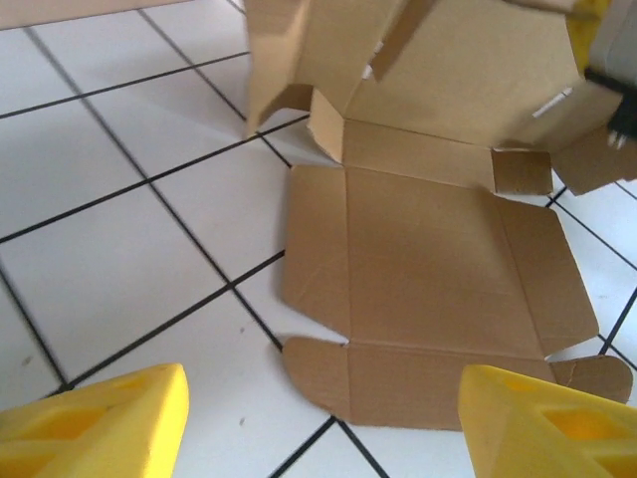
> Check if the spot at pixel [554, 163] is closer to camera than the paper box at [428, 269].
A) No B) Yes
A
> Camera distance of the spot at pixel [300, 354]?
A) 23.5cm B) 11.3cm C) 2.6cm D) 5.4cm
A
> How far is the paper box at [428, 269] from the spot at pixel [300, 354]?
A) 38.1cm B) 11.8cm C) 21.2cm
B
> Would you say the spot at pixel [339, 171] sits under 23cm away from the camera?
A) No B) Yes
A
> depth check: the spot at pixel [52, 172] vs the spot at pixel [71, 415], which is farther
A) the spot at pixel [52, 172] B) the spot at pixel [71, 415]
A
